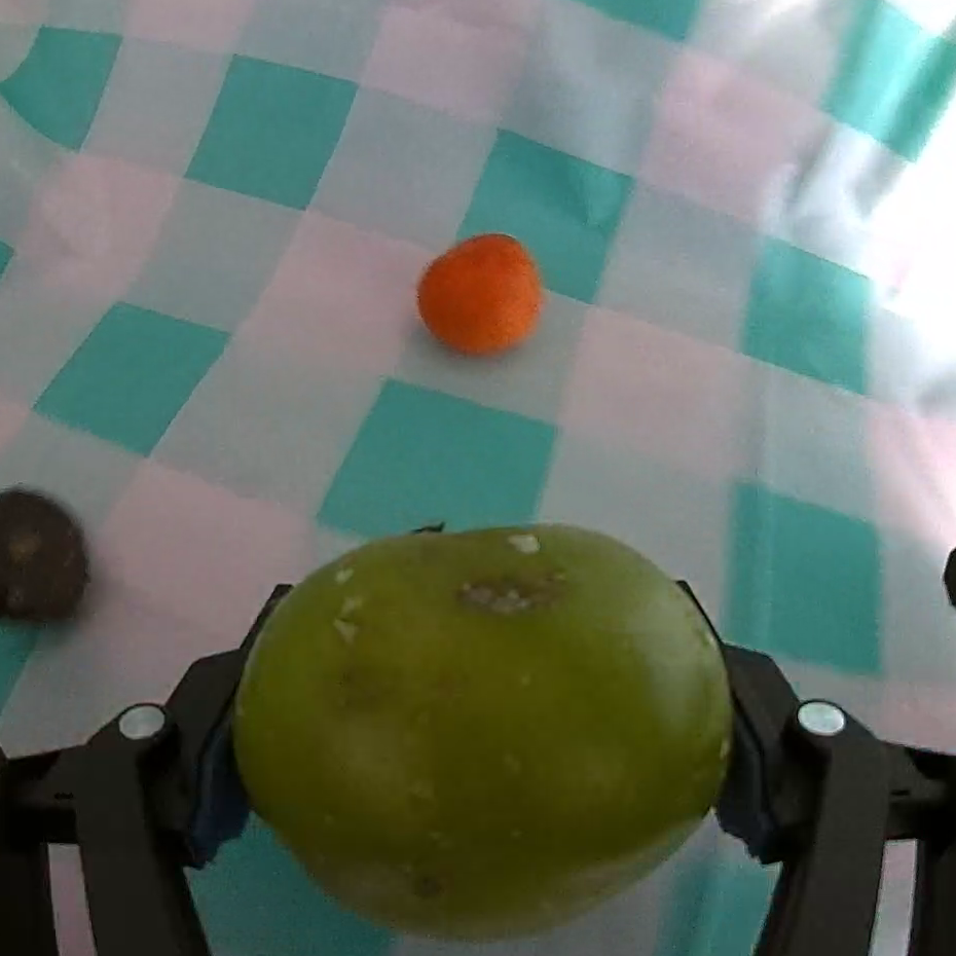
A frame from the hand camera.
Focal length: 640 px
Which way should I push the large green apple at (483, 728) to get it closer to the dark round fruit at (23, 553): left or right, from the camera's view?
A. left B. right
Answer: A
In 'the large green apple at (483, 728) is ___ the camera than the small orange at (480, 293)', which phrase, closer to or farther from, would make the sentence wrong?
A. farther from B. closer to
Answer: A
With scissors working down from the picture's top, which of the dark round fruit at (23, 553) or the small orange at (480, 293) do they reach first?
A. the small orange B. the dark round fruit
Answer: A
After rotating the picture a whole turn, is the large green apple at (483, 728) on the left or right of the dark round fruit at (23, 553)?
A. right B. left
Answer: A
